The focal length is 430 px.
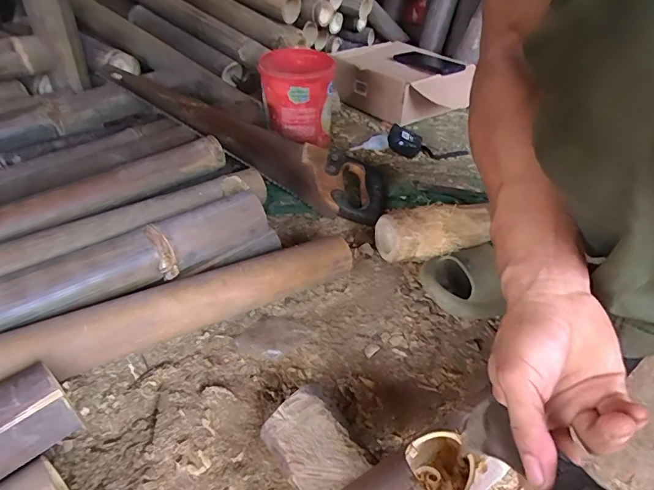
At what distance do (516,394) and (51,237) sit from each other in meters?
0.457

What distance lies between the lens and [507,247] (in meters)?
0.314

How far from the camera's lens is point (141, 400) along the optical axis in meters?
0.427

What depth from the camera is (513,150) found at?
1.110 feet

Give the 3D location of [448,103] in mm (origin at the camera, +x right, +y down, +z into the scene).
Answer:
(280, -325, 978)

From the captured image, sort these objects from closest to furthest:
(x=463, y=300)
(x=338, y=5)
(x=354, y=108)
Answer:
(x=463, y=300)
(x=354, y=108)
(x=338, y=5)

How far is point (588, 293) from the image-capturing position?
0.286m

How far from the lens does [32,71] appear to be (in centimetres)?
77.4

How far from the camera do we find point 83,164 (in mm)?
609

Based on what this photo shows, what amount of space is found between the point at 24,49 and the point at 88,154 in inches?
10.37

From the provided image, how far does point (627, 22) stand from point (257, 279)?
39.4 centimetres

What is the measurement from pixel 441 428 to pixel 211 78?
790 millimetres

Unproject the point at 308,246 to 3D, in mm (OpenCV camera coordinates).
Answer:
(-24, 2, 547)

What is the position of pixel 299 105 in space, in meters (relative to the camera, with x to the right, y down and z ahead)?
(-0.051, -0.256, 0.778)

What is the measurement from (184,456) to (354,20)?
1.302 meters

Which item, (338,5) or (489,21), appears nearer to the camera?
(489,21)

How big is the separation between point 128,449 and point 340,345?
243mm

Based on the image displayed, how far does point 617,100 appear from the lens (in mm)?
176

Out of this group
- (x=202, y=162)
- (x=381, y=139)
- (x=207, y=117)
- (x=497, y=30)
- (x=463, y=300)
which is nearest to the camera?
(x=497, y=30)

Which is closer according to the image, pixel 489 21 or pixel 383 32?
pixel 489 21

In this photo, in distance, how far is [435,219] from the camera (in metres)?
0.594

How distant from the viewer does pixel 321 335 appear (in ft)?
1.698

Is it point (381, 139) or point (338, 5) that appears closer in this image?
point (381, 139)
